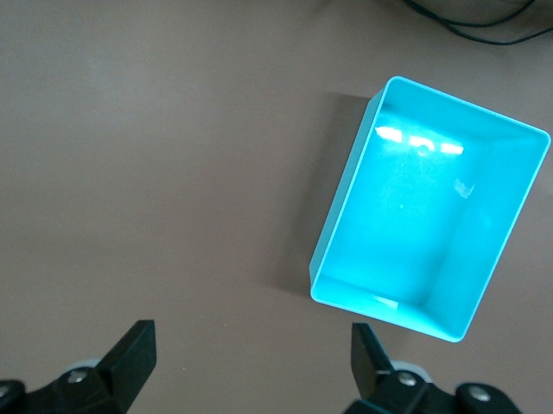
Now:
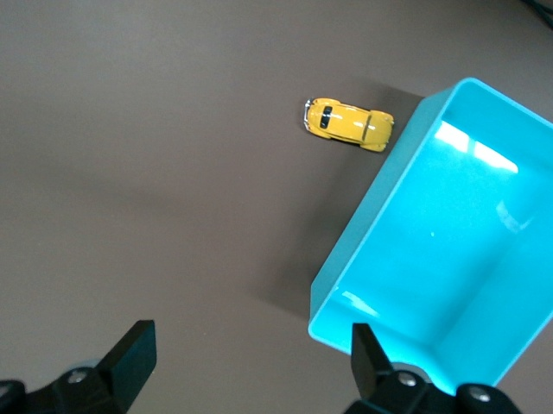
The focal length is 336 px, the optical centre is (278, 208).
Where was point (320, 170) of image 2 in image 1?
[300, 168]
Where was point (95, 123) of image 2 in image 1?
[114, 157]
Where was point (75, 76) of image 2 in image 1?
[95, 122]
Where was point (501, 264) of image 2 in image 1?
[461, 223]
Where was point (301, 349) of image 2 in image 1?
[310, 325]
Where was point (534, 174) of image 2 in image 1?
[471, 146]
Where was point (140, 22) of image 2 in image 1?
[143, 74]
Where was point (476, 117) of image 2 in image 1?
[413, 108]
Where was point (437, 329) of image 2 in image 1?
[421, 289]
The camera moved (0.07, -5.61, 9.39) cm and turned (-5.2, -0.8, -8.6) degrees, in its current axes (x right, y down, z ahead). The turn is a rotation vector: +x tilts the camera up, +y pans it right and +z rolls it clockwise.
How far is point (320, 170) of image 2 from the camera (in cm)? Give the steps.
In image 1: (300, 168)
Lens distortion: small
Corrected for the turn = (300, 168) rotated by (5.2, 0.8, 8.6) degrees = (313, 141)
Disparity in y = 141 - 170 = -29 px
Pixels from centre = 141 - 208 = -67 px
Depth = (focal length * move down - pixels from centre * move ahead) / disparity = (336 * (-5.61) - (-67) * 9.39) / (-29) = (-1884.96 - (-629.13)) / (-29) = -1255.83 / (-29) = 43.3 cm
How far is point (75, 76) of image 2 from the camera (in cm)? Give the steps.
In image 1: (95, 122)
Lens distortion: small
Corrected for the turn = (95, 122) rotated by (5.2, 0.8, 8.6) degrees = (113, 62)
Disparity in x = 113 - 75 = 38 px
Pixels from centre = 113 - 278 = -165 px
Depth = (focal length * move right - pixels from centre * move ahead) / disparity = (336 * 0.07 - (-165) * 9.39) / 38 = (23.52 - (-1549.35)) / 38 = 1572.87 / 38 = 41.4 cm
